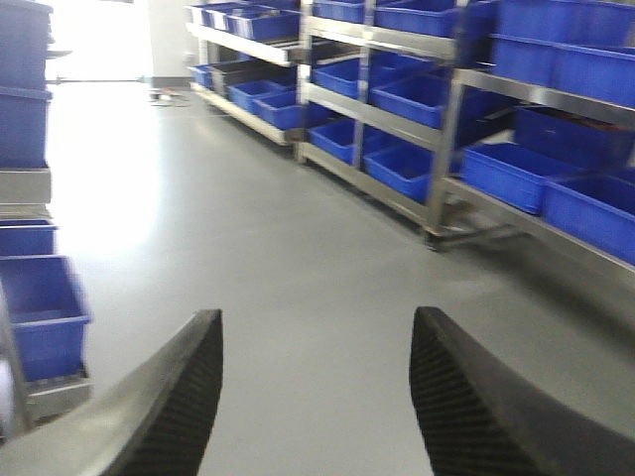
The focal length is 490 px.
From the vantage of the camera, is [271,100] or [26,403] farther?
[271,100]

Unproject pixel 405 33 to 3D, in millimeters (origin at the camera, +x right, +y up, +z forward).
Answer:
(432, 929, 2418)

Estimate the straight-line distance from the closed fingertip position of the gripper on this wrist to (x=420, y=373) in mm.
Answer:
25

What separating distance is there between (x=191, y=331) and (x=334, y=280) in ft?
6.76

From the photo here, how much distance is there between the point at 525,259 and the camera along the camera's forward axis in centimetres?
247.5

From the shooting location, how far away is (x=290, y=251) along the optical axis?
234.2cm

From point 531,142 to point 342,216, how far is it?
1023 millimetres

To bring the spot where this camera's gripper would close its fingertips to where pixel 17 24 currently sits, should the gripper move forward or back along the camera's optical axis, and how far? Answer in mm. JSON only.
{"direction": "forward", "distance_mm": 743}

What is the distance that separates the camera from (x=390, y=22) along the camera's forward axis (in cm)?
251.0

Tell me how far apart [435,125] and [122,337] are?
1.63 meters

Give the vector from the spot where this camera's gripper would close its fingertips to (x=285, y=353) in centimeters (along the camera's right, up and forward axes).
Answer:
(-11.0, -42.3, 157.0)

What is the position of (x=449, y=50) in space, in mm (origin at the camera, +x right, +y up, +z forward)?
(590, 768, 2196)

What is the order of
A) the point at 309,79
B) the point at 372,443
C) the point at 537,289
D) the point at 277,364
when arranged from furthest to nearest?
the point at 309,79
the point at 537,289
the point at 277,364
the point at 372,443

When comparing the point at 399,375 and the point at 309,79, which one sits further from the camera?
the point at 309,79

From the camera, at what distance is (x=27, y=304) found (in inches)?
56.12

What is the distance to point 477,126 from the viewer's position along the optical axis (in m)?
2.37

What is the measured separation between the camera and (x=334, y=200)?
2.96 metres

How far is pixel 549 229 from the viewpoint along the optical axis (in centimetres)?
186.0

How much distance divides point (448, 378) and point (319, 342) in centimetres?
170.6

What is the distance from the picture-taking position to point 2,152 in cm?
93.1

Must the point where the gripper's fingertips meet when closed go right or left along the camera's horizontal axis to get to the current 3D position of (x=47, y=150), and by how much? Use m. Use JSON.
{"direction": "left", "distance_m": 0.540}

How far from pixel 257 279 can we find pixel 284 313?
271 mm

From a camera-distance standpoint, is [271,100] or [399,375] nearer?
[399,375]

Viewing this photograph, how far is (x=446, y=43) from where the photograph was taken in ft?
7.24

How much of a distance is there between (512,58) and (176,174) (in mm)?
2101

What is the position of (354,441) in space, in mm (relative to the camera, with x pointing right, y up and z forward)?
(105, -617, 1384)

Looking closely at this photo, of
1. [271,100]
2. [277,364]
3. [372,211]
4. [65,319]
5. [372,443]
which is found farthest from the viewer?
[271,100]
